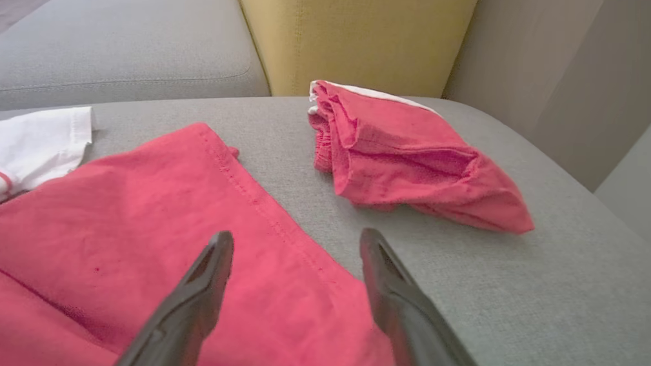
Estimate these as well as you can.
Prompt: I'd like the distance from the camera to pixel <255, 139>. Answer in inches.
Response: 12.3

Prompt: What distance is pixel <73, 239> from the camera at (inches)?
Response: 6.5

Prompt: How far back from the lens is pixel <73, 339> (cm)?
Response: 12.9

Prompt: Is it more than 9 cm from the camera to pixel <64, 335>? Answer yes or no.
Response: yes

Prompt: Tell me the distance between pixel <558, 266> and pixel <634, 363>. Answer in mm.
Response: 72

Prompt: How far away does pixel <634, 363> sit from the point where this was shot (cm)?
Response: 18.7

